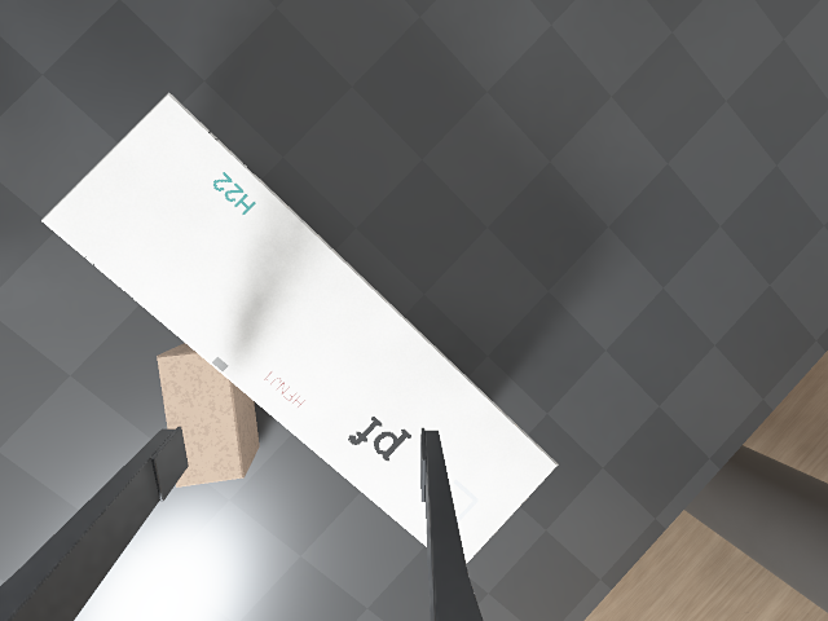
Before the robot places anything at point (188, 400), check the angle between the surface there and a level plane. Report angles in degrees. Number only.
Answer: 0
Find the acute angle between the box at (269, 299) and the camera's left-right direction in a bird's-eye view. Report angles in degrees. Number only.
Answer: 44
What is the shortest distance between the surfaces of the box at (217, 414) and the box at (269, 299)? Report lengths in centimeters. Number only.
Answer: 0.6
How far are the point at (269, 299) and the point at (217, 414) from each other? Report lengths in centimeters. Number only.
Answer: 7.8
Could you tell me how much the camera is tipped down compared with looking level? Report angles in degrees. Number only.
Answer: 80
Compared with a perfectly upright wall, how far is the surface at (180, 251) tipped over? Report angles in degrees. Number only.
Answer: 90
